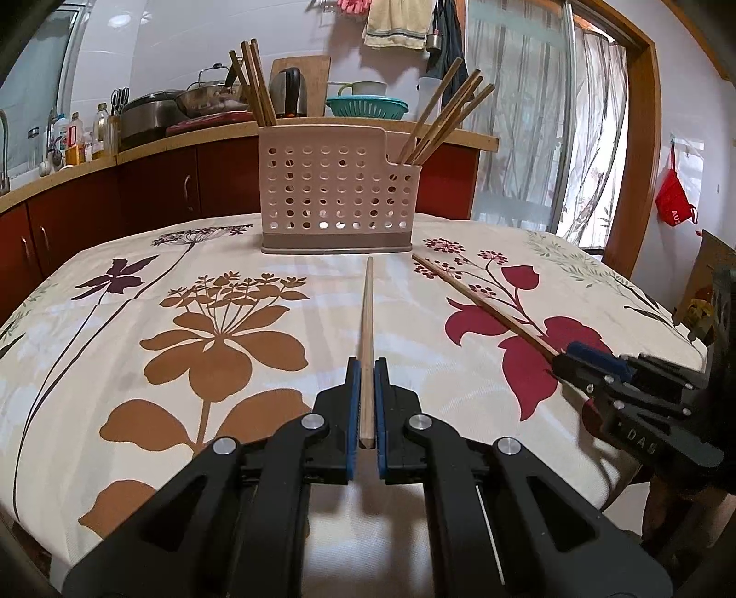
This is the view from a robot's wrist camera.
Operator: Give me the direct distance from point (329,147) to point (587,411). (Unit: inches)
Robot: 12.7 inches
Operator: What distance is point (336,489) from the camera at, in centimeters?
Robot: 10.2 centimeters
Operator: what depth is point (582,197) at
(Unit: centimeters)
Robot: 127.2 centimeters
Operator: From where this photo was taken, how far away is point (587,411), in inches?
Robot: 5.3 inches
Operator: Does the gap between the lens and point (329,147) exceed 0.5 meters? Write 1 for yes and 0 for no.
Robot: 0
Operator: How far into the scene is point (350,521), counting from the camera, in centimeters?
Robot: 8.9 centimeters
